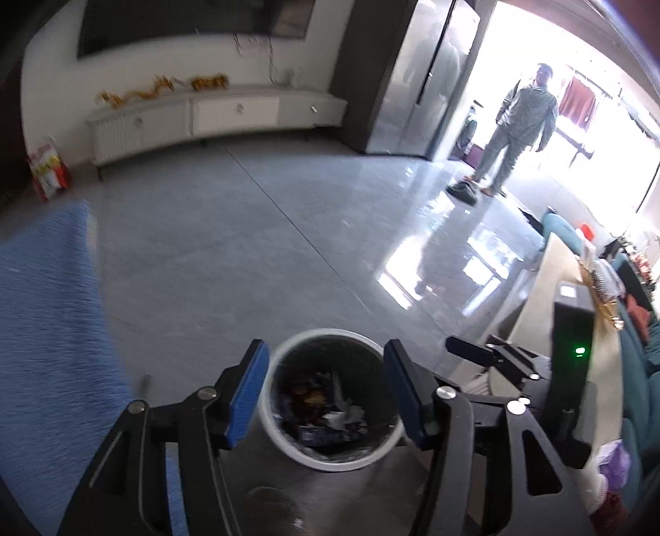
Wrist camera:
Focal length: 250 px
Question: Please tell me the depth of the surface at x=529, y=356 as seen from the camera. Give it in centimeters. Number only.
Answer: 18.4

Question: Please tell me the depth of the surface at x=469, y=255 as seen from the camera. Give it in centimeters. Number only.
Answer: 125.4

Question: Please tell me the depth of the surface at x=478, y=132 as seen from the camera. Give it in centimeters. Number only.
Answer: 252.7

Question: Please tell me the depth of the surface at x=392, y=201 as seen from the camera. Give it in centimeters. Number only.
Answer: 140.8

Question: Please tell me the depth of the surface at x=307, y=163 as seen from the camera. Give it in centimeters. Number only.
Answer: 146.6

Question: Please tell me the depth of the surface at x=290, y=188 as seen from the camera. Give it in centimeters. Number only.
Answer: 123.0

